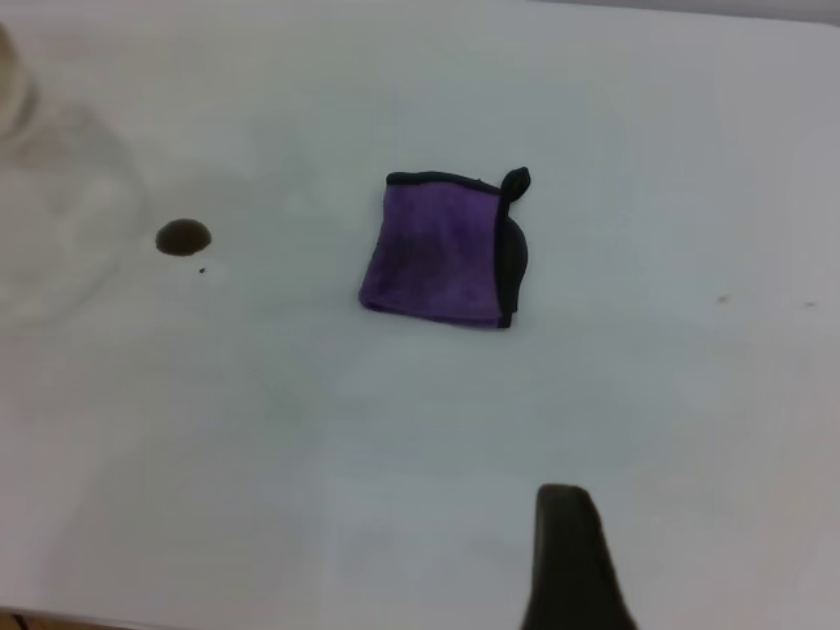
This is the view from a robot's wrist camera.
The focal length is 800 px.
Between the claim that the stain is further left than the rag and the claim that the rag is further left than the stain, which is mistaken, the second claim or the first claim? the second claim
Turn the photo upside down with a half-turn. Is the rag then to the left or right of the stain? left
